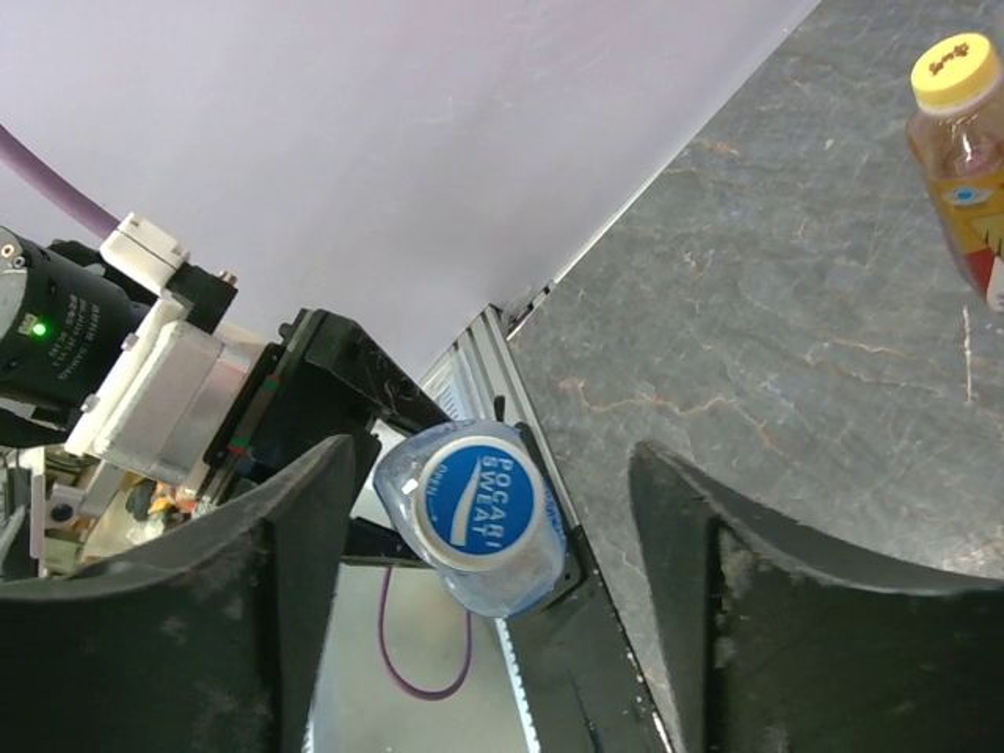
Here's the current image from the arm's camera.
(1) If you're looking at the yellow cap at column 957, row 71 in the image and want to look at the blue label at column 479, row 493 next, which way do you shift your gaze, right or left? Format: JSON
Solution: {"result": "left"}
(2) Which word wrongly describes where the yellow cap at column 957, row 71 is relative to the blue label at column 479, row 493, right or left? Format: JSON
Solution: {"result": "left"}
